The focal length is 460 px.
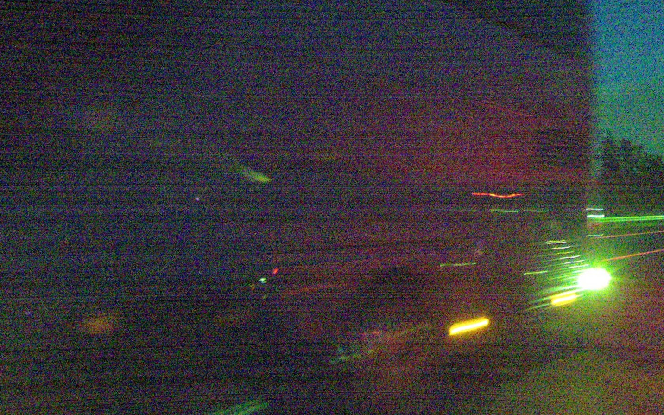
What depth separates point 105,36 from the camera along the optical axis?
1887mm

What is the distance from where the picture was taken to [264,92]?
2.18m

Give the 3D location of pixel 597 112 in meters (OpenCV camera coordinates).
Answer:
(2.84, -0.97, 4.72)

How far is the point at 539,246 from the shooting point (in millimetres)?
4021

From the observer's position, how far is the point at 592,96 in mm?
4584

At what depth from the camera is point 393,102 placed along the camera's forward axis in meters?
2.84

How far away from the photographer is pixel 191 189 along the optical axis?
2085 mm

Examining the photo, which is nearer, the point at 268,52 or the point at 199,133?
the point at 199,133

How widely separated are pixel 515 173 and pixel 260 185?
7.75 feet

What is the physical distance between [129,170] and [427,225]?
6.25 ft

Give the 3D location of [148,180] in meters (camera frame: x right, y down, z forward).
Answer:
(-0.75, -0.11, 1.95)

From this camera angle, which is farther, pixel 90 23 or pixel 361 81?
pixel 361 81

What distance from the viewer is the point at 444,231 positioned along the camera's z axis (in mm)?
3204

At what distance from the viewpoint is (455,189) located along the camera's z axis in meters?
3.28

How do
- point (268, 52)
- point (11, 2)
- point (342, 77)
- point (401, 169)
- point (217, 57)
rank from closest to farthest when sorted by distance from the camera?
point (11, 2) < point (217, 57) < point (268, 52) < point (342, 77) < point (401, 169)

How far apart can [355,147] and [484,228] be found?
54.7 inches

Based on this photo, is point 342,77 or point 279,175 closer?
point 279,175

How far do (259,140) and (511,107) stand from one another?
7.54ft

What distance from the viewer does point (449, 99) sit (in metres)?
3.22

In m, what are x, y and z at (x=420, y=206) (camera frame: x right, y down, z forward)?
(0.61, -0.01, 3.09)

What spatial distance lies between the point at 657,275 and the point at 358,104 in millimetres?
9702

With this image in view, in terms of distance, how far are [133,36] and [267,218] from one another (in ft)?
3.27

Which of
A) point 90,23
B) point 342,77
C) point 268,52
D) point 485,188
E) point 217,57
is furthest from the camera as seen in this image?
point 485,188
